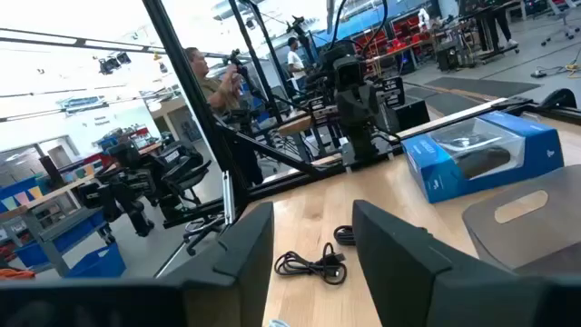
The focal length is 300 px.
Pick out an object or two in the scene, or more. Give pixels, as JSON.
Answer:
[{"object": "black cable", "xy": [313, 264]}]

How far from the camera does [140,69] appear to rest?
15.422 feet

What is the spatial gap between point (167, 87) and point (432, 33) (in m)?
4.589

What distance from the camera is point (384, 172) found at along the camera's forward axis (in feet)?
2.154

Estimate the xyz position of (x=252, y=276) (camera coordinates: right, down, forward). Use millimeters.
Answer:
(-8, 24, 63)

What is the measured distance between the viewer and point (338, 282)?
0.375 metres

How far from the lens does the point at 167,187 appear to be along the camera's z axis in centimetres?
84.8

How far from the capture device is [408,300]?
0.224 ft

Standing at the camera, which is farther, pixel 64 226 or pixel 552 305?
pixel 64 226

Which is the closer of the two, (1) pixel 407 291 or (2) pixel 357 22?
(1) pixel 407 291

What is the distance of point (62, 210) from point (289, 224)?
315.7 cm

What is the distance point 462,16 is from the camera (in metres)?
4.778

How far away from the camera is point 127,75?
459.8 centimetres

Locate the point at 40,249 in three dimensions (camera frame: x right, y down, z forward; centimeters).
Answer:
(-212.8, 72.2, 248.1)

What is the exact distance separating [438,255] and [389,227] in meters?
0.017

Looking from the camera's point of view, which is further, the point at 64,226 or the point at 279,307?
the point at 64,226

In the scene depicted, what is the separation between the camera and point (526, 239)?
31.7cm

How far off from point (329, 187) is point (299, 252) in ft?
0.826
